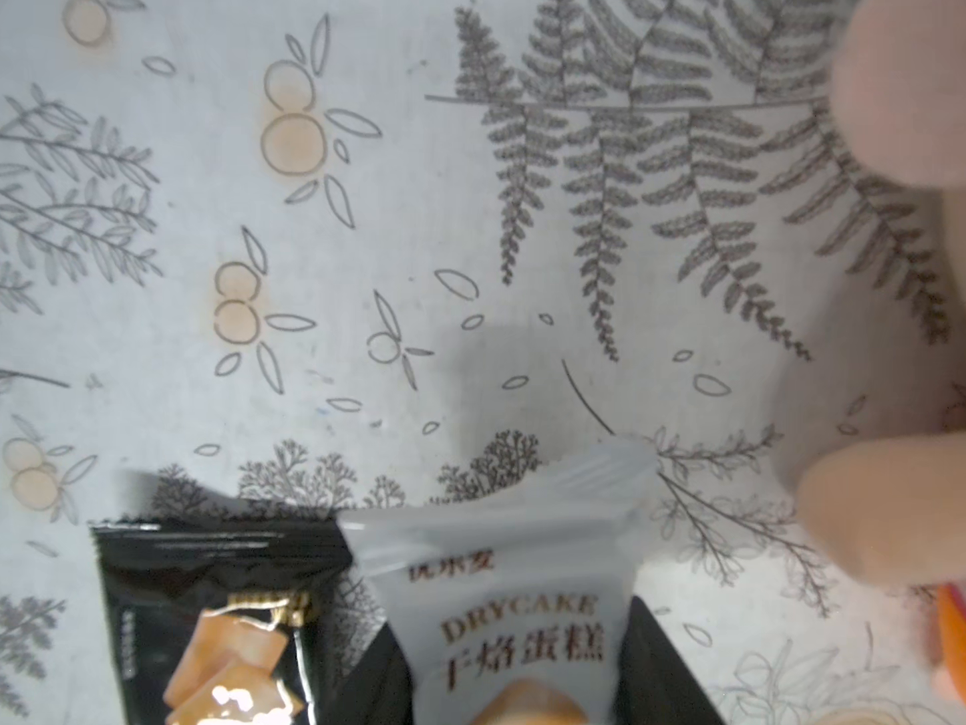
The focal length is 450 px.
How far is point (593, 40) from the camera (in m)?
0.086
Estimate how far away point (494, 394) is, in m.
0.098
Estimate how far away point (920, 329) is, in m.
0.097
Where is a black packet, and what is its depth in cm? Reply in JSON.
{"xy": [176, 568], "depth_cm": 9.3}
